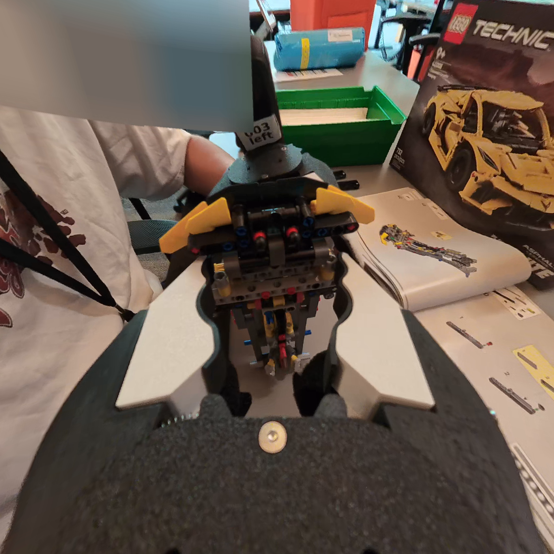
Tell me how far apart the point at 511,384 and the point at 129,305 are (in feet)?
1.577

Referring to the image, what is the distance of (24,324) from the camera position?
0.666ft

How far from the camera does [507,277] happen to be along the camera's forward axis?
32.2 centimetres

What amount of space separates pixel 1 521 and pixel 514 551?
361 mm

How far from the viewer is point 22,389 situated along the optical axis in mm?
196

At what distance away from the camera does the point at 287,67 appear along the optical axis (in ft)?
3.332

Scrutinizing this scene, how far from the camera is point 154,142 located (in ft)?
1.154

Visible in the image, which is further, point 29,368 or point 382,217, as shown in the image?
point 382,217

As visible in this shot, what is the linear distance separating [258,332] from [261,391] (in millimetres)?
118

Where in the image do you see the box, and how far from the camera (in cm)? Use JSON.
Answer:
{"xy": [485, 135], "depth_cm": 35.8}

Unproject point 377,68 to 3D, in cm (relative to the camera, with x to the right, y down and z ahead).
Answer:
(44.6, -92.4, 102.9)

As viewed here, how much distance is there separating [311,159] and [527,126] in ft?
1.090

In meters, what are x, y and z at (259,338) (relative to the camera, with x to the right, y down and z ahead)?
(-0.016, 0.055, 0.209)

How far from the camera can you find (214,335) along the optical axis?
7.8cm

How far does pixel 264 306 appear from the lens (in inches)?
6.01

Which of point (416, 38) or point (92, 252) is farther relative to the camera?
point (416, 38)

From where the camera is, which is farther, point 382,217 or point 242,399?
point 382,217

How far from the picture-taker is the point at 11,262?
0.195 metres
